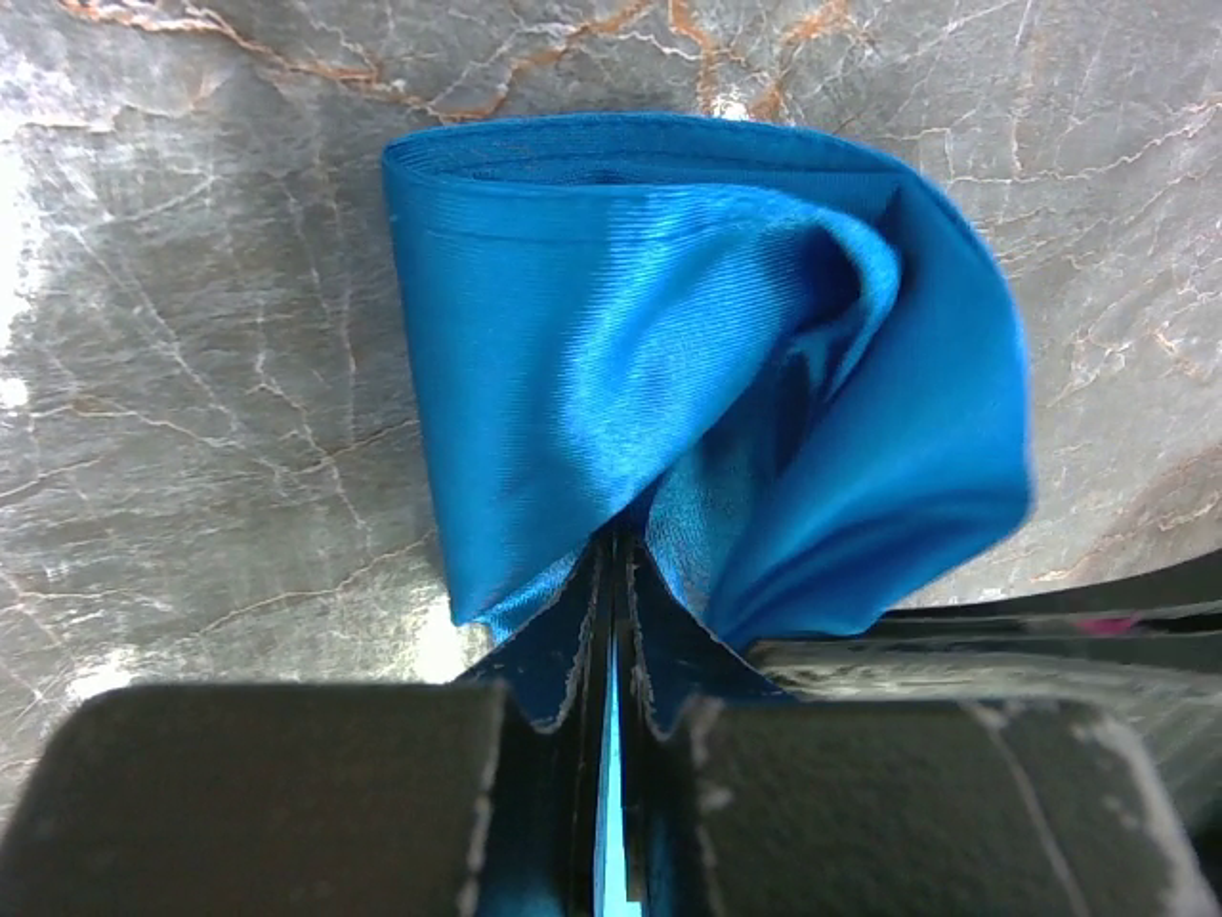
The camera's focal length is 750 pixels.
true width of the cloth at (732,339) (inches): 3.5
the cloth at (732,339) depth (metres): 0.115
